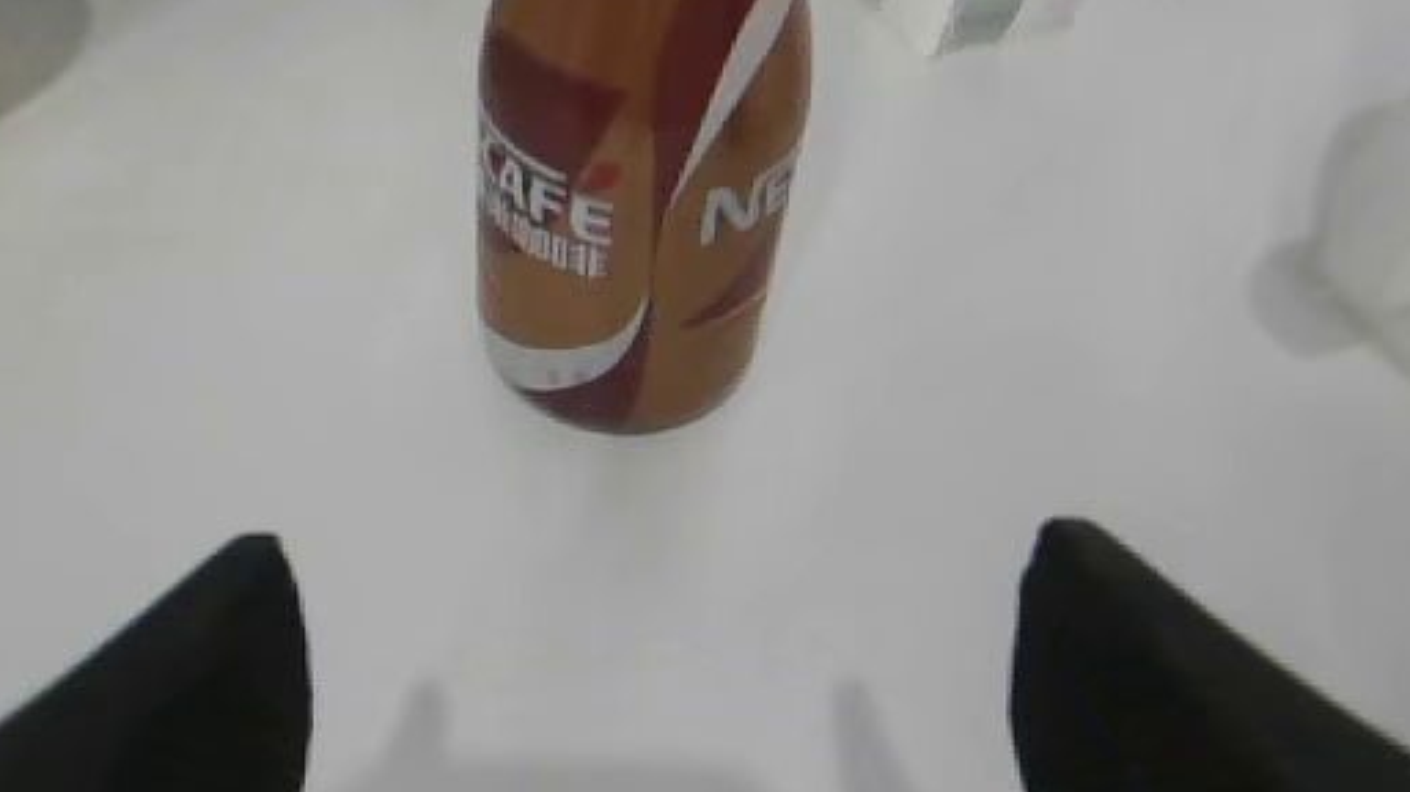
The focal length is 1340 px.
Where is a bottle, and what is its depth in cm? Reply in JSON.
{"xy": [644, 83], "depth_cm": 19.6}
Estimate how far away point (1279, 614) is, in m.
0.243
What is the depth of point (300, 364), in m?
0.257
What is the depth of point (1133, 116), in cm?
34.5
